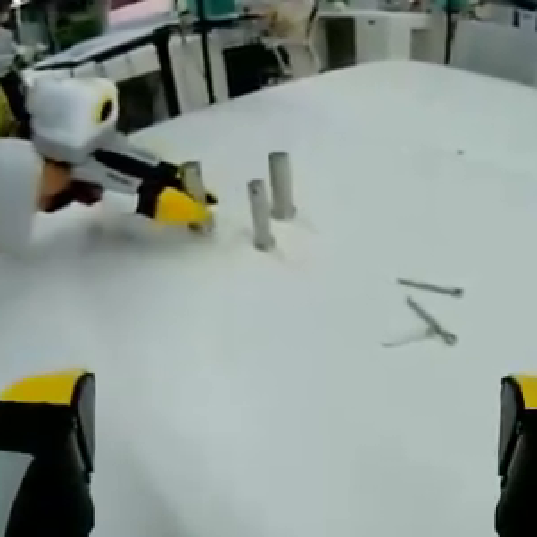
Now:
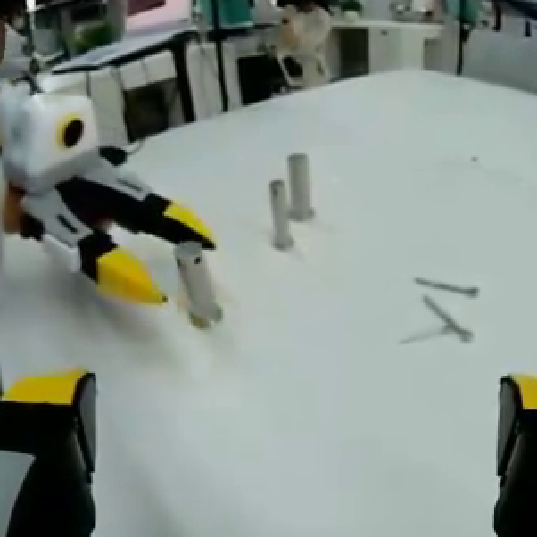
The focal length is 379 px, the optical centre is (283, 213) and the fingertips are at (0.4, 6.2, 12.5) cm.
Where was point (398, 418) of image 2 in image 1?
[381, 424]
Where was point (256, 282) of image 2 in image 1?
[239, 283]
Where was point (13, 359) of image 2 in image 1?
out of view
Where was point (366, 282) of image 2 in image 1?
[349, 283]
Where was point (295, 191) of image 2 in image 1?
[275, 190]
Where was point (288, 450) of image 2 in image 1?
[275, 454]
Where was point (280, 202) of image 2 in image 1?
[260, 201]
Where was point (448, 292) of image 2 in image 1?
[433, 292]
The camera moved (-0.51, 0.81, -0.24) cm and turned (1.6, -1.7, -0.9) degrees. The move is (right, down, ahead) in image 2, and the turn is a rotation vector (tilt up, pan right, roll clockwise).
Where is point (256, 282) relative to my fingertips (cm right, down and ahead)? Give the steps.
Match in image 1: (239, 283)
Lens distortion: small
Without the rotation = (239, 283) rotated by (-1.6, 1.7, 0.9) degrees = (249, 293)
Parallax in y = 293 - 282 = 11 px
Pixels from centre = 293 - 213 = 80 px
Depth = (focal length × move down - pixels from centre × move ahead) / parallax = (379 × 0.81 - 80 × (-0.24)) / 11 = (306.99 - (-19.2)) / 11 = 326.19 / 11 = 29.7 cm
Right of the camera = (x - centre x) × depth / focal length = (256 - 283) × 29.7 / 379 = -2.1 cm
Down from the camera = (y - centre y) × depth / focal length = (282 - 213) × 29.7 / 379 = 5.4 cm
From the fingertips = (right, down, depth) - fingertips = (-2.1, 5.4, 29.7) - (0.4, 6.2, 12.5) = (-2.5, -0.8, 17.2) cm
Is that point where the fingertips would close? no
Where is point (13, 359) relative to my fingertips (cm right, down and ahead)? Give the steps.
Match in image 1: out of view, so can't triangulate
Depth ≈ 22.9 cm
Right of the camera ≈ -21.6 cm
Down from the camera ≈ 11.7 cm
From the fingertips = (right, down, depth) - fingertips = (-21.6, 11.7, 22.9) - (0.4, 6.2, 12.5) = (-22.0, 5.5, 10.4) cm
Is that point where the fingertips would close? no
